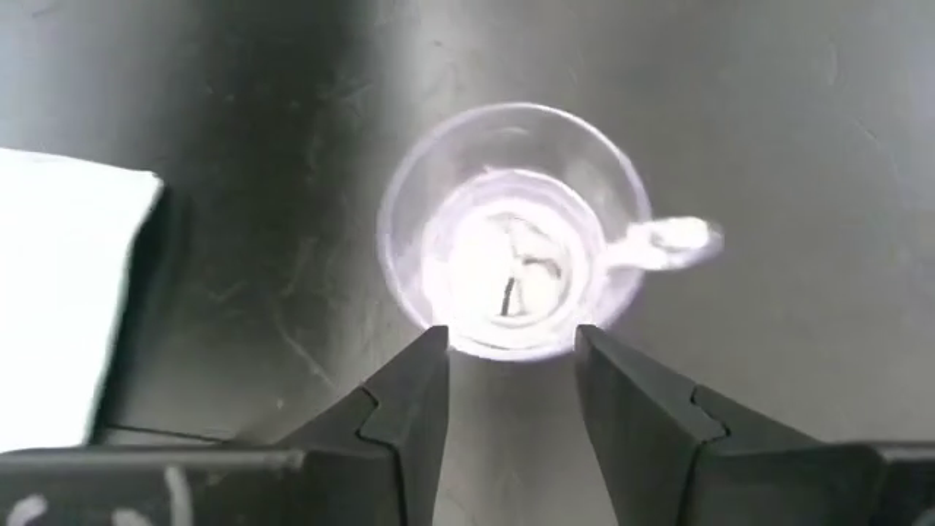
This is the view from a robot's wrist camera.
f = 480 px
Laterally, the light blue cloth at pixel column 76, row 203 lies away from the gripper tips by 194 millimetres to the left.
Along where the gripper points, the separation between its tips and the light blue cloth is 117 millimetres.
